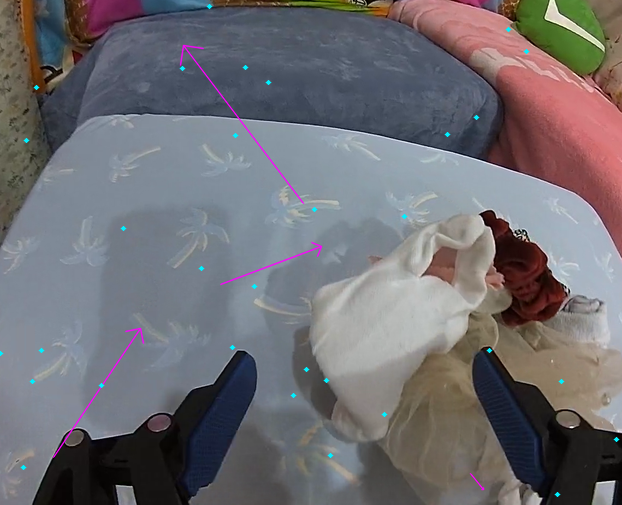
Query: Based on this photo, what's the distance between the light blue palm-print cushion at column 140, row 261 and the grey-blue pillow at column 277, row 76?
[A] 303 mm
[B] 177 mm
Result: A
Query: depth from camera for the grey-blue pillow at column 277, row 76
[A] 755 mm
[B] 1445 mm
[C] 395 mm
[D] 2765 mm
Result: C
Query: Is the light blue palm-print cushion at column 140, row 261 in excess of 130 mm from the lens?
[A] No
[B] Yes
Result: B
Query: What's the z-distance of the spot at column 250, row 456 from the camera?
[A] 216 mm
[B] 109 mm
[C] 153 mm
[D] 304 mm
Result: C
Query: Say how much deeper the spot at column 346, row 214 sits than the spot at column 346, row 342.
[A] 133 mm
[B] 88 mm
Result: A
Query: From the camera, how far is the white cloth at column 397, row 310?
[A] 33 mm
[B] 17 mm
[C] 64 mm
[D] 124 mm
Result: D
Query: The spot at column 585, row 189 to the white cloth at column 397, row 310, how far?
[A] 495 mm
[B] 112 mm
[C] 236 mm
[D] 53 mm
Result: A
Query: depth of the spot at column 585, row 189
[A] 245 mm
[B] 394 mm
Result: B
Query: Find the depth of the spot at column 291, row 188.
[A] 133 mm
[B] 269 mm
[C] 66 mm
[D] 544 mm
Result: B
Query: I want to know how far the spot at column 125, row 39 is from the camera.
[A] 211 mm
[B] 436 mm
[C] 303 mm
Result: B
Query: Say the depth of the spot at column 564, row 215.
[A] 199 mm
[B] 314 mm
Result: B
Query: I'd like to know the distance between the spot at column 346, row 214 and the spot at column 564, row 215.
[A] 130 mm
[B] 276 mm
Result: B
